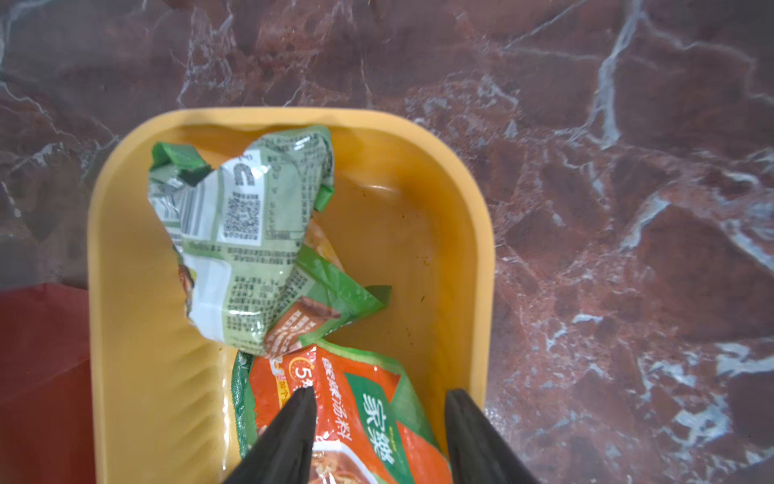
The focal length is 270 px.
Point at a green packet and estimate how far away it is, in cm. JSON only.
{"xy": [270, 298], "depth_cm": 9.0}
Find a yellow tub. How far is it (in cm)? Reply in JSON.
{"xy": [406, 226], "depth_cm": 15.6}
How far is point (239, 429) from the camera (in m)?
0.166
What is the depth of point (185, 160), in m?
0.092
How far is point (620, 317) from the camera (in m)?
0.149
